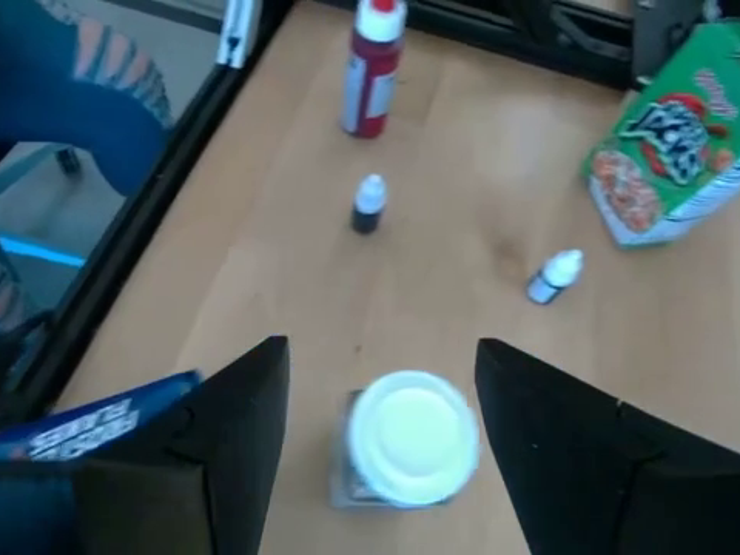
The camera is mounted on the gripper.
Q1. Toward the small red bottle in the image: is the white-lidded jar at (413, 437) moved up or down?
A1. Up.

Q2. Suppose the small red bottle doesn't move. Would the white-lidded jar have to travel farther from the camera or closer to the camera to reach it?
A2. Farther.

Q3. Answer right or left: which side of the white-lidded jar is the gripper on in the image?
A3. Left.

